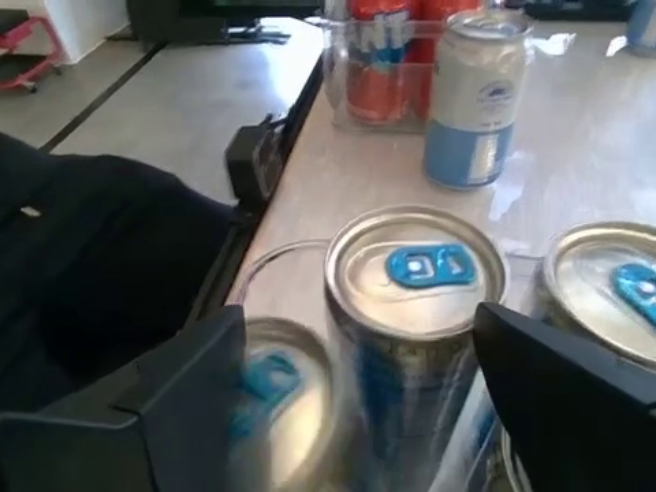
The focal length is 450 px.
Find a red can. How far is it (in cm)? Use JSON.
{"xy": [377, 82], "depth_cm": 38.7}
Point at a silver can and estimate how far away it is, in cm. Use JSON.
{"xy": [638, 289], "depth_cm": 10.9}
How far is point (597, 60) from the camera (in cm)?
48.0
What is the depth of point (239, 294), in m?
0.287
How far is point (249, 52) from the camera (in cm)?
223.4
